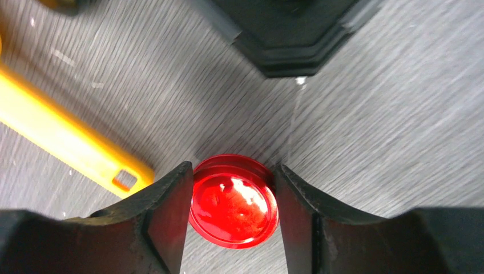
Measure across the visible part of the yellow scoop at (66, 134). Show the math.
True size ≈ 2.4 cm
Edge pixels: (53, 154), (78, 119)
Size in the image = √((78 - 53)² + (154 - 119)²) = 43 px
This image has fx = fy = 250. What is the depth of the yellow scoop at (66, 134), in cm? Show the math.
Depth = focal length × true size / size in the image = 250 × 2.4 / 43 = 14.0 cm
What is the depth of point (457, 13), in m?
0.107
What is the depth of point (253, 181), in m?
0.137
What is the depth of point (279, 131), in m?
0.142
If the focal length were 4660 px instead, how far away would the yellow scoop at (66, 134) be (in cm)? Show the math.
Depth = focal length × true size / size in the image = 4660 × 2.4 / 43 = 260.1 cm
